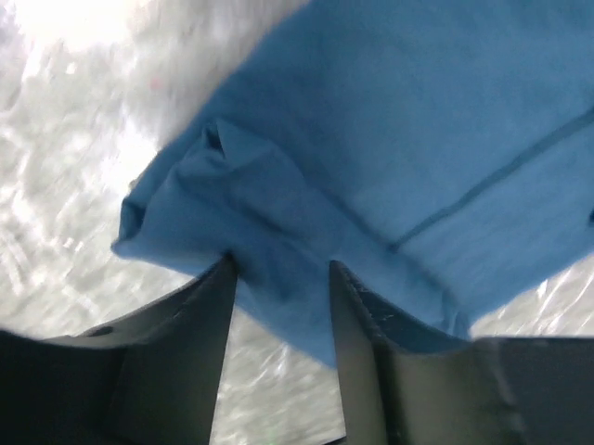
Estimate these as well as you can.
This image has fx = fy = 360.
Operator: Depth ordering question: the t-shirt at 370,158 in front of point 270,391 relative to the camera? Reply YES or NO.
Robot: YES
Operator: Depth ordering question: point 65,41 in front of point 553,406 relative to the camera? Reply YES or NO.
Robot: NO
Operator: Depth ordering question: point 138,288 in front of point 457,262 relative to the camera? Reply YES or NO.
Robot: YES
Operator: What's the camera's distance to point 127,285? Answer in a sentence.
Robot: By my estimate, point 127,285 is 7.2 in from the camera.
